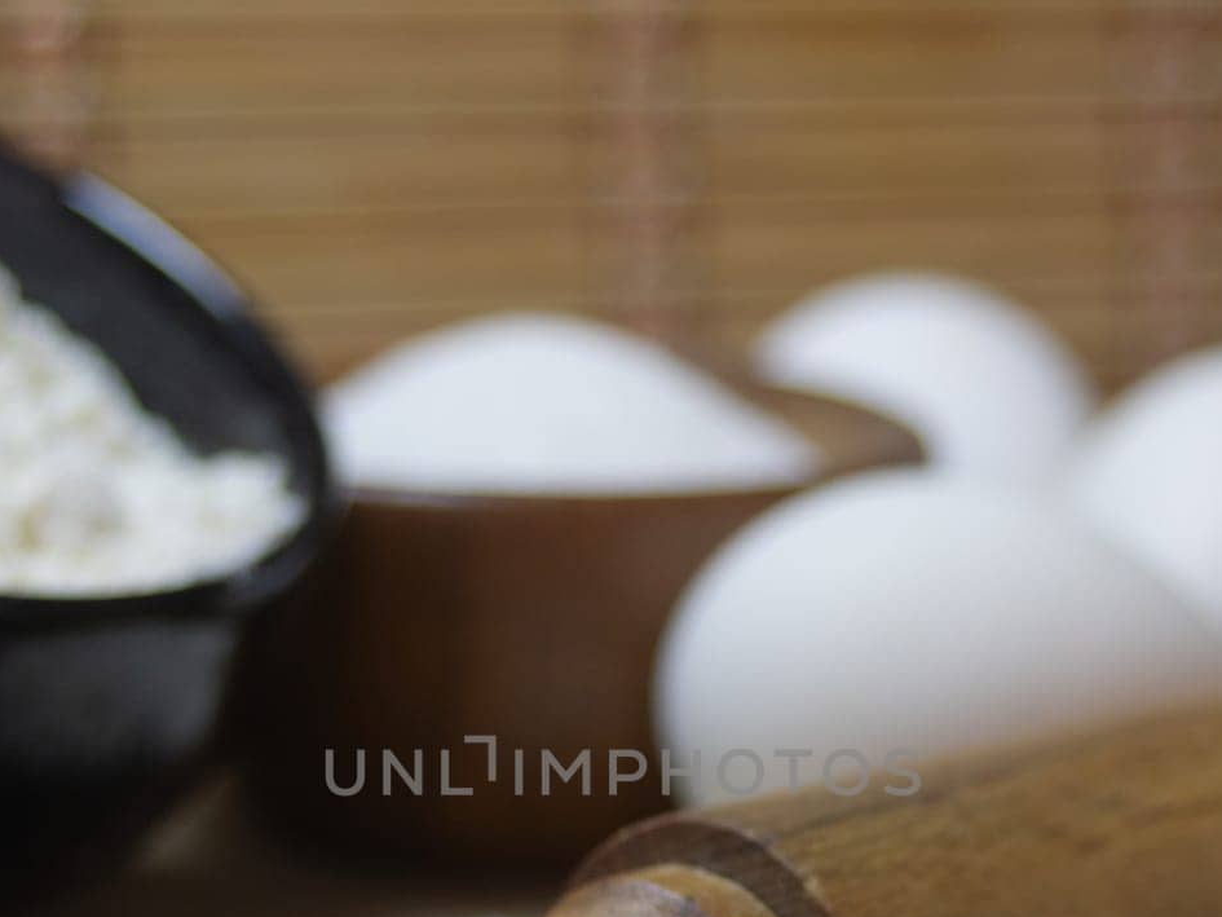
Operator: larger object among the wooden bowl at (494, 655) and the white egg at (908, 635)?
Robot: The wooden bowl.
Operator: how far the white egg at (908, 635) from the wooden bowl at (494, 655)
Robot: 5.5 centimeters.
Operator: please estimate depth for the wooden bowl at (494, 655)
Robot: 38.3 centimeters.
